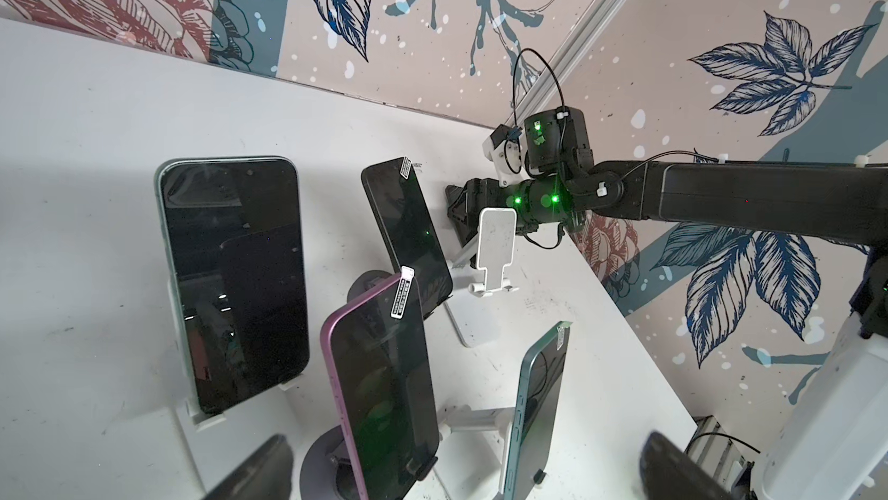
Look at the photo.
**Question:** If a hook dragged the pale green phone near (232,286) horizontally until it lined up with the picture's centre, would it move right or left?
**Answer:** right

**Question:** For someone looking through this camera's viewfinder, is the pale green phone near (232,286) on their right or left?
**Answer:** left

**Question:** If a laser dot intended for the blue-edged phone near (536,402) fell on the purple phone near (384,407), would the dot be off to the left or right of where it should be?
**Answer:** left

**Question:** If the purple phone near (384,407) drifted to the left in the image, would it gain clearance from the blue-edged phone near (536,402)?
**Answer:** yes

